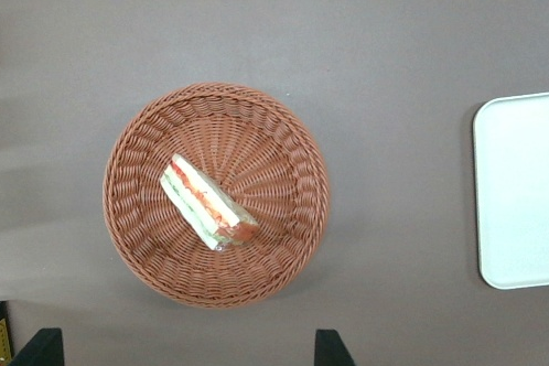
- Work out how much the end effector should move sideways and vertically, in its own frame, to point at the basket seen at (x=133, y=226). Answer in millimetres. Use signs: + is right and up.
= (-111, -57)
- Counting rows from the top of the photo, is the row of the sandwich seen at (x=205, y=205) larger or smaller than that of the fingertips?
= Smaller.
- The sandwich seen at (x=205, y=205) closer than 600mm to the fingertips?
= Yes.
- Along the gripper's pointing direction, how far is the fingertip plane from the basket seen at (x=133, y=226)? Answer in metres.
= 0.425
